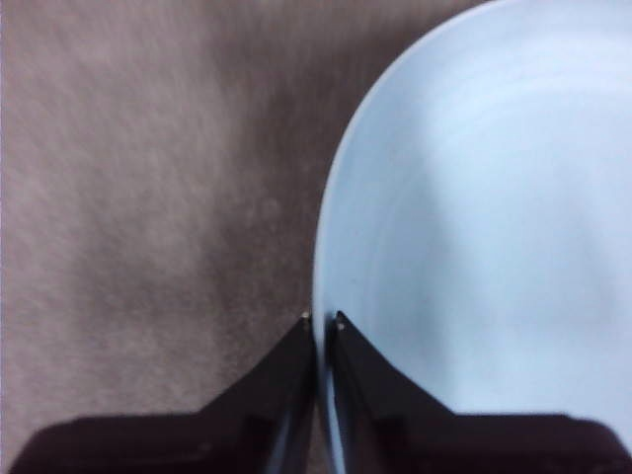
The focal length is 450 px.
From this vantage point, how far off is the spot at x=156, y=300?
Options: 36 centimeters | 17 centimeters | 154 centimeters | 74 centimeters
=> 17 centimeters
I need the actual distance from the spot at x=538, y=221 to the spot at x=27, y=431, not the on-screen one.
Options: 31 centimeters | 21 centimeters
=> 21 centimeters
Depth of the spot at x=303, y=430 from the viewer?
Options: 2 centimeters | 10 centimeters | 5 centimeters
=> 10 centimeters
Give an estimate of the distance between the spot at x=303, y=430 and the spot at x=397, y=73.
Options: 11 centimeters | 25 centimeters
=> 11 centimeters
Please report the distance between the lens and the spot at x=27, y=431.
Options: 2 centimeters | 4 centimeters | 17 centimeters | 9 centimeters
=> 17 centimeters
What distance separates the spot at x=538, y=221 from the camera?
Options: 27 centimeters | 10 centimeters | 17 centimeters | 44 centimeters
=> 17 centimeters
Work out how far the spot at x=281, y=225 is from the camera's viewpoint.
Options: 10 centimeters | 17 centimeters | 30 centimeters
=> 17 centimeters
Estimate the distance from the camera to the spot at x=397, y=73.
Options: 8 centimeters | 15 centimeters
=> 15 centimeters
